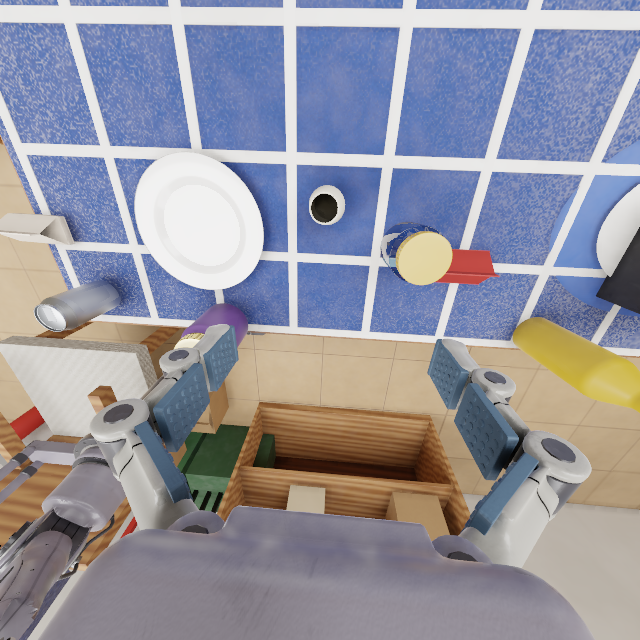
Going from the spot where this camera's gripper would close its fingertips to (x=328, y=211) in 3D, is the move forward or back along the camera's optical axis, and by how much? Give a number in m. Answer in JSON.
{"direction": "forward", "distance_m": 0.277}

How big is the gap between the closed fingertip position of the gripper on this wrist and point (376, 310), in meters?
0.371

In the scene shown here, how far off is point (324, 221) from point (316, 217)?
1.4 centimetres

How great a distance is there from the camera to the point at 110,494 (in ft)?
1.517

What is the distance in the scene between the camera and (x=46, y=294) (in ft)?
4.583

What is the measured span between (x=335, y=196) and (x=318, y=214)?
133 mm

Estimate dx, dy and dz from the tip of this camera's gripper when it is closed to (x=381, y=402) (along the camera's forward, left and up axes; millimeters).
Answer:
(1447, -379, -503)

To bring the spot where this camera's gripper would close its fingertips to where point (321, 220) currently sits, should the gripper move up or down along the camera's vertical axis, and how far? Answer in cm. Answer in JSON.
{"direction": "up", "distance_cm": 17.0}

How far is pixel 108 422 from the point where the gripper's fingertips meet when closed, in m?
0.096

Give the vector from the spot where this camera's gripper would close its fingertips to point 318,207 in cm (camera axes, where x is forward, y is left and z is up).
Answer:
(27.6, 0.9, 20.0)

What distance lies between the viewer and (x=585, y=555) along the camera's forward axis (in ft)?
5.344

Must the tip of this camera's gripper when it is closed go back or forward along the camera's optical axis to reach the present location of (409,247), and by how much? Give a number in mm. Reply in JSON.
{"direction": "forward", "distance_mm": 182}

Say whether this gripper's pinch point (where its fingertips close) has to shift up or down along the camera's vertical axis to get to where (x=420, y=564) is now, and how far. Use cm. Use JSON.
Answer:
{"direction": "down", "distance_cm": 2.3}

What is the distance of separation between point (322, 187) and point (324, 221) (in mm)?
63

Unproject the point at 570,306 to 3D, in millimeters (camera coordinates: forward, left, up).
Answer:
(464, -460, 25)

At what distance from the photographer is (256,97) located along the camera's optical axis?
14.12 inches

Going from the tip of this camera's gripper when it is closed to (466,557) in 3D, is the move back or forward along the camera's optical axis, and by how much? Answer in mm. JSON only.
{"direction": "back", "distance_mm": 89}

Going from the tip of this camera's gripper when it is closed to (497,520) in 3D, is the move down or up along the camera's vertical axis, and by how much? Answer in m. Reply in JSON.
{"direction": "down", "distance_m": 0.032}

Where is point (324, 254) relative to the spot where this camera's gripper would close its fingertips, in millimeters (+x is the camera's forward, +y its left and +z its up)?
(311, -1, 132)

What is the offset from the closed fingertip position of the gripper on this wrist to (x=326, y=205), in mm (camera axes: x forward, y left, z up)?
(274, -4, 203)
